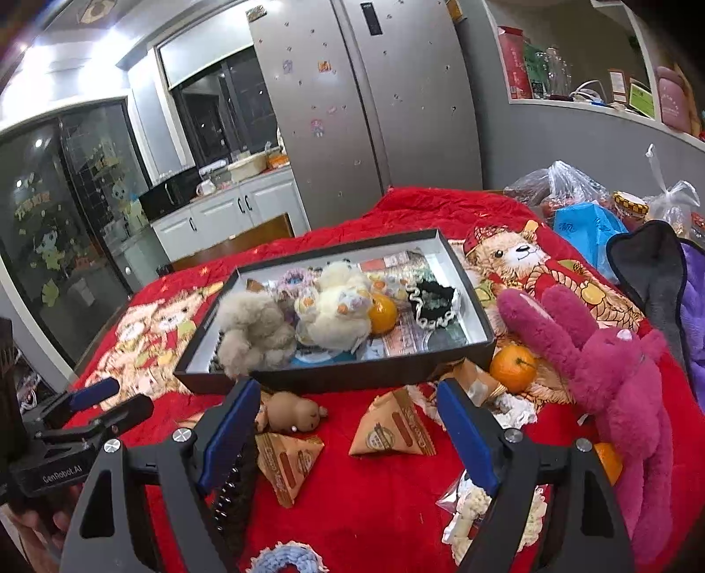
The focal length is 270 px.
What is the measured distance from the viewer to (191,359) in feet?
0.890

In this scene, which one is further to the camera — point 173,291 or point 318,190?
point 318,190

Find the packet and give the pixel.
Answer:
[390, 428]

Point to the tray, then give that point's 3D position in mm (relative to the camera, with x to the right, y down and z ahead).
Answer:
(335, 379), at (-9, 61, 214)

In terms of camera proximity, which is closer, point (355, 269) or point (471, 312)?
point (471, 312)

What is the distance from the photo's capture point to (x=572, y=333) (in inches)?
6.39

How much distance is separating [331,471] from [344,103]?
4.044 ft

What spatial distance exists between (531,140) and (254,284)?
3.317ft

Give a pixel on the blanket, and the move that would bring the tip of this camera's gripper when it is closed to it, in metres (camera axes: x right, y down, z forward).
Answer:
(379, 494), offset (0.021, 0.092, 0.021)

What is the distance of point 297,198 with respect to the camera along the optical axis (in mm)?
1600

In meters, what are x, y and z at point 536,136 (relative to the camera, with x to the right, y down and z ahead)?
(0.650, -0.575, 0.620)

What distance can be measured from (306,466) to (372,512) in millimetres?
58

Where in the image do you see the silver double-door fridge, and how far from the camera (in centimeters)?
(375, 97), 89.8 centimeters

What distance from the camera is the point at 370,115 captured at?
95.6cm

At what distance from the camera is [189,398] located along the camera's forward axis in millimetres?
258

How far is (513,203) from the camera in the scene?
1.327ft

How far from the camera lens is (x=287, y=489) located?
14.7cm

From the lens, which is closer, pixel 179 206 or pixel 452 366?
pixel 452 366

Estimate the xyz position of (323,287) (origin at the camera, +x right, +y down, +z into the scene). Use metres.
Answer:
(-0.022, -0.016, 0.252)

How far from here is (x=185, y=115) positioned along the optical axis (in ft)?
5.115

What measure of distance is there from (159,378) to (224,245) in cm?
49.1
